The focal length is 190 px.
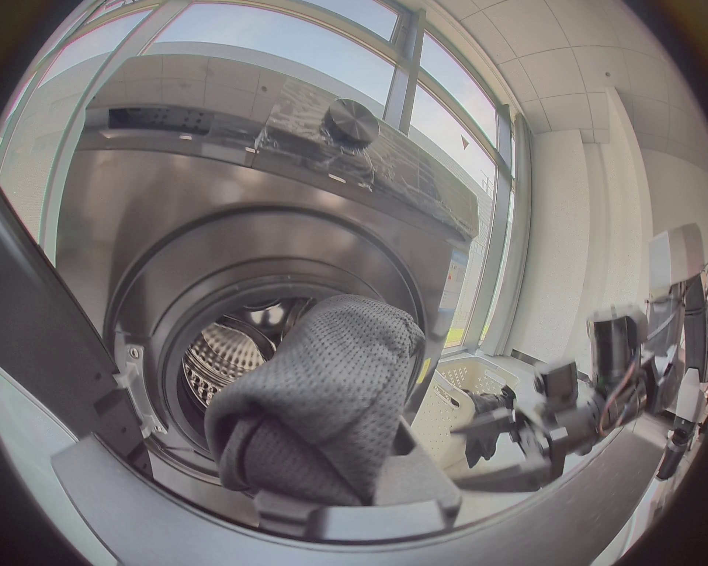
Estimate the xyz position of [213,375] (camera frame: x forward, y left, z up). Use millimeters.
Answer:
(410, 378, -247)

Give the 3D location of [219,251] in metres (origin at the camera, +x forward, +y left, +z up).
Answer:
(0.154, 0.125, 0.030)

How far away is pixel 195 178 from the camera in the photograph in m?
0.12

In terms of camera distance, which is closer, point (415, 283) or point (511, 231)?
point (415, 283)

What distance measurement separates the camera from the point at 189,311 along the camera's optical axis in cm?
14.8

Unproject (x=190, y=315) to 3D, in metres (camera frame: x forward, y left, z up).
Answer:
(0.148, 0.158, -0.031)

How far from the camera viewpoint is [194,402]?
7.93 inches

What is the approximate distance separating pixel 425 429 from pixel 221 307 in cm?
78.4

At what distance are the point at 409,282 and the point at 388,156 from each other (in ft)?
0.57

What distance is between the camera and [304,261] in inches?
7.85

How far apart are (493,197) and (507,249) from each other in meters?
0.58

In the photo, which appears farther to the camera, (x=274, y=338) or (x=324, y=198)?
(x=274, y=338)

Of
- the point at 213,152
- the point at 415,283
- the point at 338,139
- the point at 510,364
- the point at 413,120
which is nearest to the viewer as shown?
the point at 213,152

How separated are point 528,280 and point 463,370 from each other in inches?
66.89

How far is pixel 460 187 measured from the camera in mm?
300

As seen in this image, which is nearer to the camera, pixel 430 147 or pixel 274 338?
pixel 274 338

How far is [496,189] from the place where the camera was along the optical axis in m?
1.59

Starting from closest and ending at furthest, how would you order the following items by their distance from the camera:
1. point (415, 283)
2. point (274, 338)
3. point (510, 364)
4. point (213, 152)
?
point (213, 152) < point (415, 283) < point (274, 338) < point (510, 364)

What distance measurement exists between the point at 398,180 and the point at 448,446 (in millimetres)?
789

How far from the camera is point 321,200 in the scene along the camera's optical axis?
18.6cm

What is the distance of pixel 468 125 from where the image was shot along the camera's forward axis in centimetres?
119.7

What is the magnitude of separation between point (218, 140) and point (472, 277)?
1.97 meters

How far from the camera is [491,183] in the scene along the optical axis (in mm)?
1567
